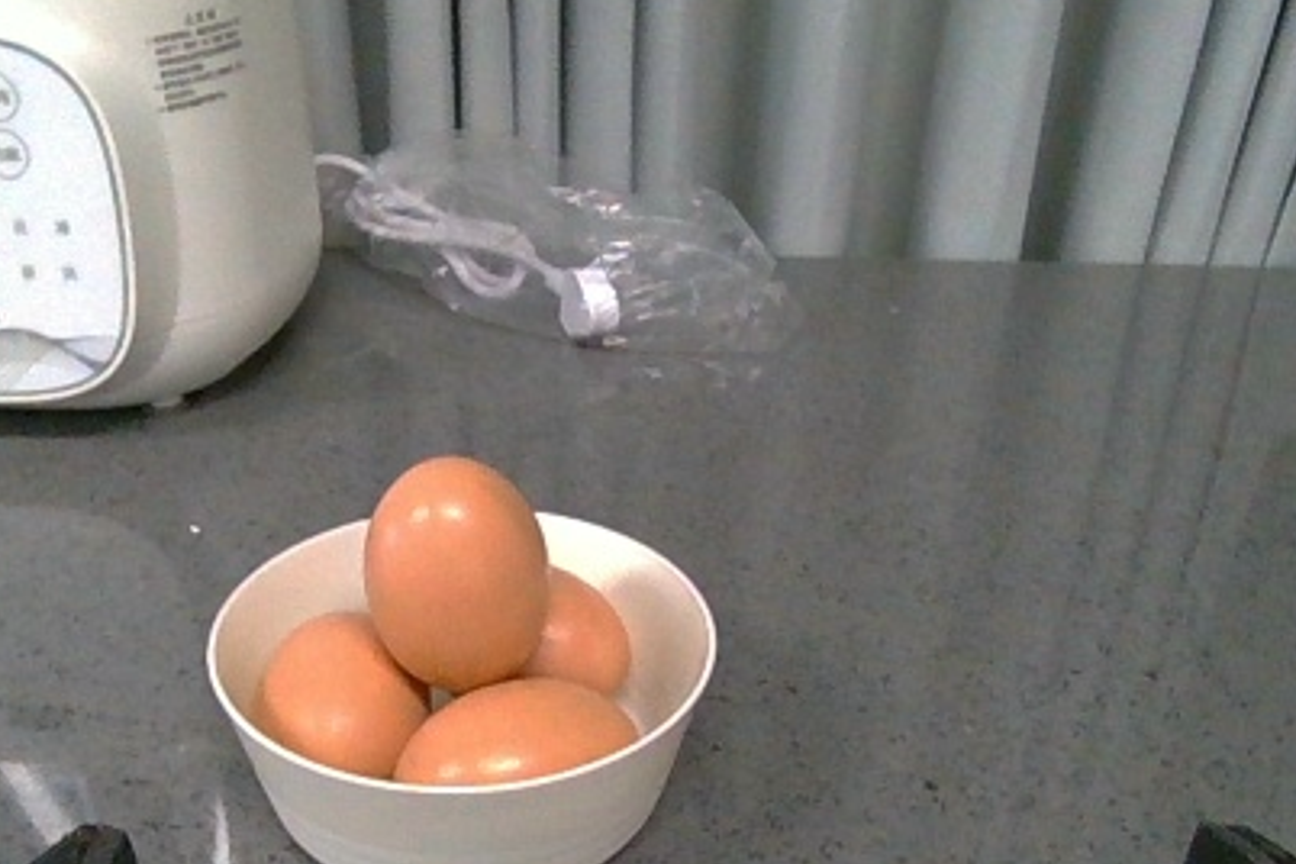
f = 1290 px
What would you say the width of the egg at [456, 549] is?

Probably around 4.2 centimetres.

